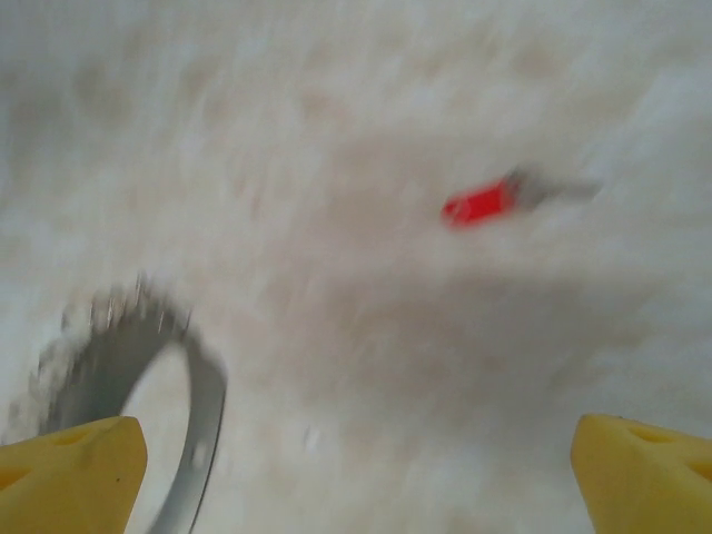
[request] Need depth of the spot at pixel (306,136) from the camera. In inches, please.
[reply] approx. 12.7 in
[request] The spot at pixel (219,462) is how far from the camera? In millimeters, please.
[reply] approx. 233 mm
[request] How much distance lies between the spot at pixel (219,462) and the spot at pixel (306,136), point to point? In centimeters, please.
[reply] approx. 22.4 cm
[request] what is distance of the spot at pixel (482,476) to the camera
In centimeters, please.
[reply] approx. 20.2 cm
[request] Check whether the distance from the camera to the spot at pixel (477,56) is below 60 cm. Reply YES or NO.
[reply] YES
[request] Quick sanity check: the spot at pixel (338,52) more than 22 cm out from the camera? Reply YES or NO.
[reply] YES
